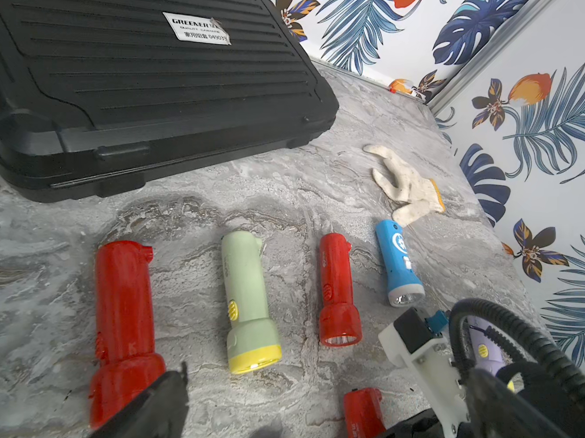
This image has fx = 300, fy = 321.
[request] What distance is the blue flashlight from the robot's fingertips?
a. 437 millimetres
b. 301 millimetres
[reply] b
